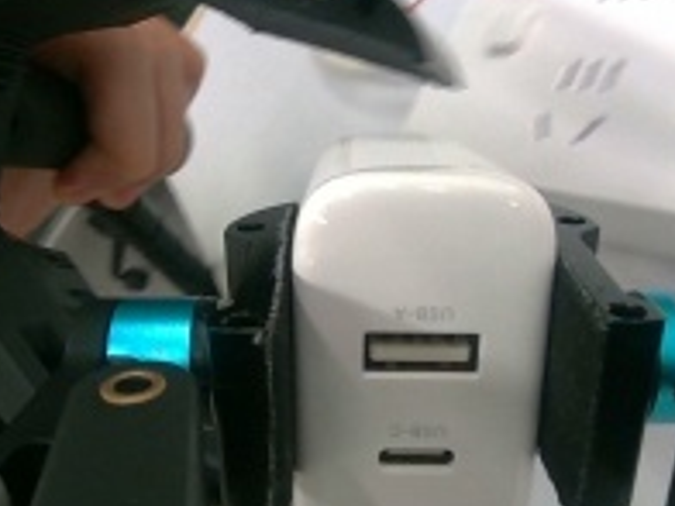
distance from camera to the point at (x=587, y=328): 8cm
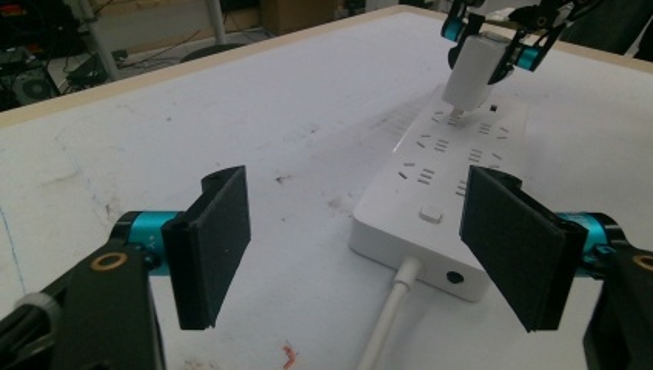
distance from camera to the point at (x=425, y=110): 30cm
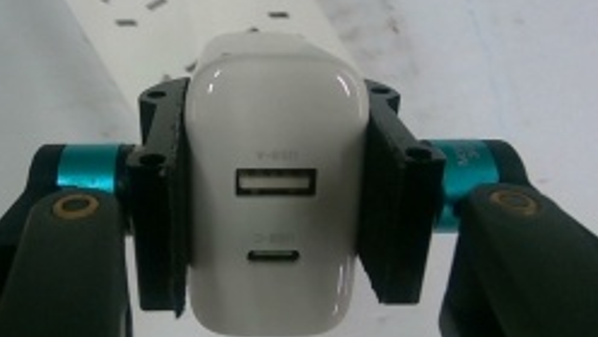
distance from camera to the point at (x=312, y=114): 9cm
